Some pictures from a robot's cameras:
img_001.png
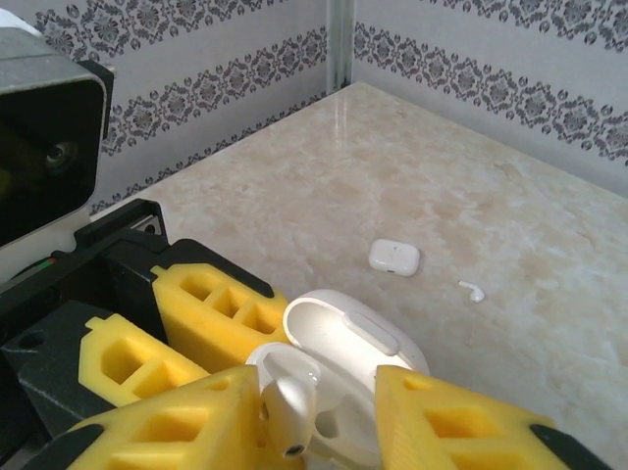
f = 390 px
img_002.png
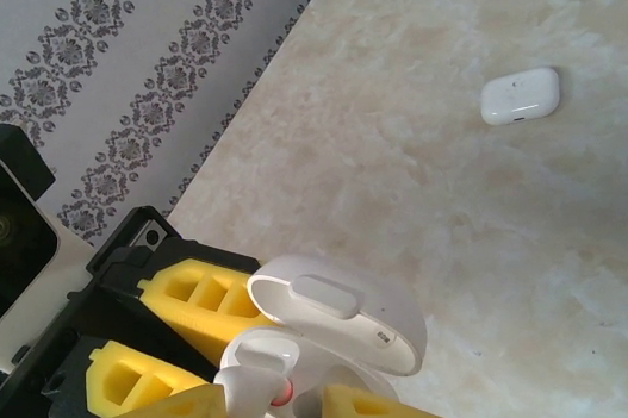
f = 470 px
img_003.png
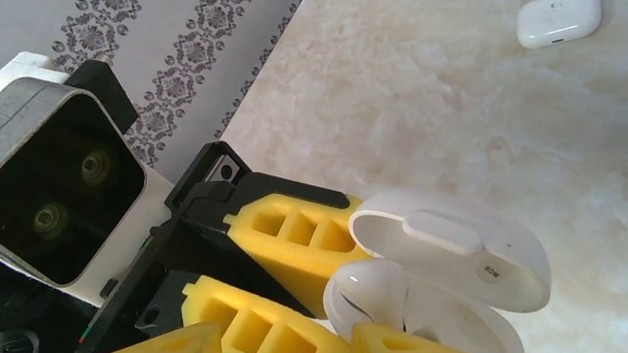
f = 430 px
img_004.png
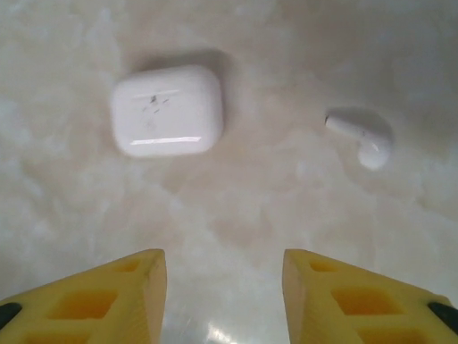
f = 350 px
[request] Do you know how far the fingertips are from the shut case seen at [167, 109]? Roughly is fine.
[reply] 96 millimetres.
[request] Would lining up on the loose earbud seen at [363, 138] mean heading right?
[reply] Yes.
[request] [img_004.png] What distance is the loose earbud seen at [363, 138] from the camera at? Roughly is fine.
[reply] 168 millimetres.
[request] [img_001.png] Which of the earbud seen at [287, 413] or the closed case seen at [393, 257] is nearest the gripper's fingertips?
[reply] The earbud.
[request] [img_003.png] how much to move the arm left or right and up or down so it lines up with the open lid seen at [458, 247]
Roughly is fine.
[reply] Right: 35 millimetres and up: 22 millimetres.
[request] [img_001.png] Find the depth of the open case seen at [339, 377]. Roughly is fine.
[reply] 105 millimetres.
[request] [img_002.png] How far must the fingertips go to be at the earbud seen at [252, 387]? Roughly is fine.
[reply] 7 millimetres.
